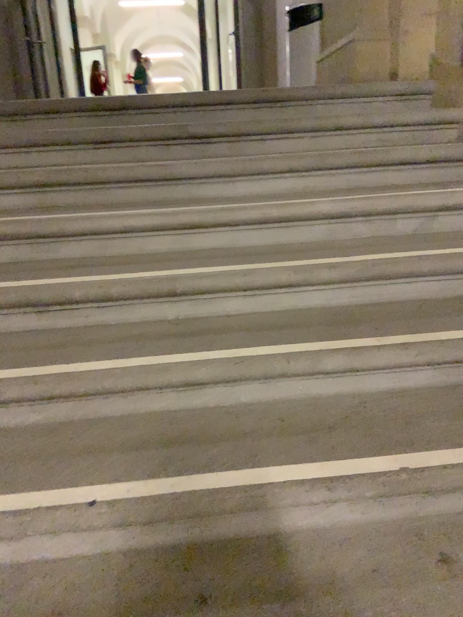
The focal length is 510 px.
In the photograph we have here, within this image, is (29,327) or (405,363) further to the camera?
(29,327)

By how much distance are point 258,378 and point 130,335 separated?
0.41m

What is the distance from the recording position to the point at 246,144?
2.29m

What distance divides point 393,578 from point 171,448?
21.6 inches

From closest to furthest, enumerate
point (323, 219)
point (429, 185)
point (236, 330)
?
point (236, 330), point (323, 219), point (429, 185)

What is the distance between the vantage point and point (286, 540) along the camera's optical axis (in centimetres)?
113

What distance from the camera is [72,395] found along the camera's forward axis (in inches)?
51.8

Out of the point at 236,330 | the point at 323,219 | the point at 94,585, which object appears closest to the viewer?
the point at 94,585

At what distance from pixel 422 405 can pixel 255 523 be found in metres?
0.54

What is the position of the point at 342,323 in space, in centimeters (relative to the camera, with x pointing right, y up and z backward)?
(34, -6, -154)

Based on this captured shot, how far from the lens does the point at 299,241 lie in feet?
5.93

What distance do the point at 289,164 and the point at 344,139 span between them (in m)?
0.33

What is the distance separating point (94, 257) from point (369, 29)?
2.04m

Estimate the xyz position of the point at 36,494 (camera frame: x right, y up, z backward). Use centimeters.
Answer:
(-41, -40, -107)

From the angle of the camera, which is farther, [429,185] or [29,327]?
[429,185]

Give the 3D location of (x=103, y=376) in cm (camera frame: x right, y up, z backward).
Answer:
(-32, -19, -131)

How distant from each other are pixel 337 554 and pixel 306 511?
0.11 metres

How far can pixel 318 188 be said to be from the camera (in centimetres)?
206

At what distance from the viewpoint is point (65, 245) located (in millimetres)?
1812

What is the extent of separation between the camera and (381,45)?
8.91 ft

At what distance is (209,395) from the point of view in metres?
1.37

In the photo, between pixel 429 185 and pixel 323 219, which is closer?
pixel 323 219

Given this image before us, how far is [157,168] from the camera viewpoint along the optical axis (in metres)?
2.11
